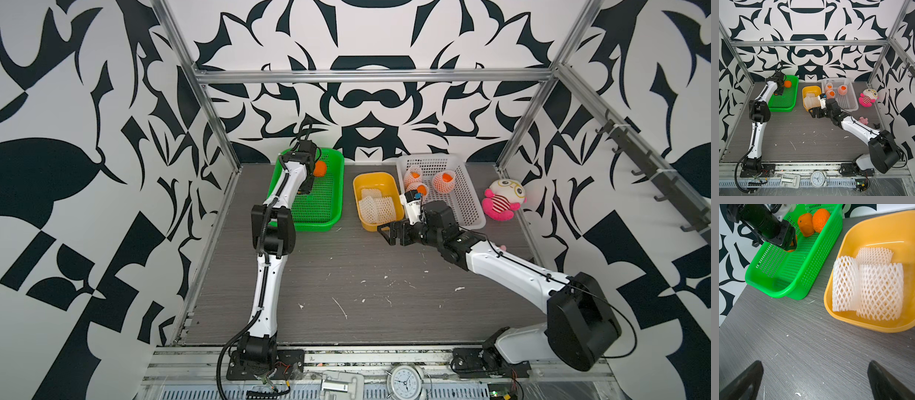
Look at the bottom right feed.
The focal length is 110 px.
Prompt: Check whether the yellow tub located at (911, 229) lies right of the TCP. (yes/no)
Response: Yes.

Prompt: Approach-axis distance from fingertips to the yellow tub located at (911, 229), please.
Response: Around 21.9 centimeters.

